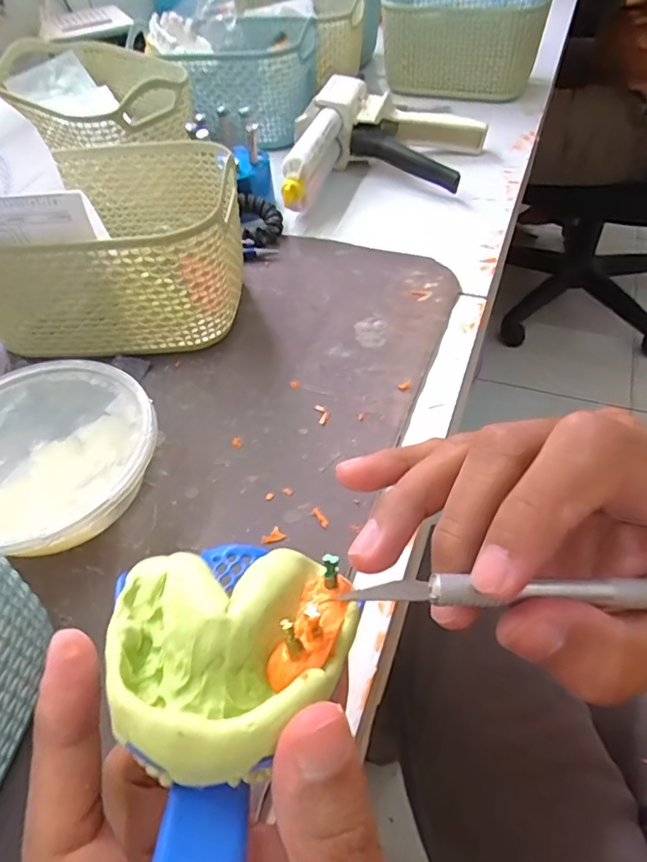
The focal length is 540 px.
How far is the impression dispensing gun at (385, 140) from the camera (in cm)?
44.9
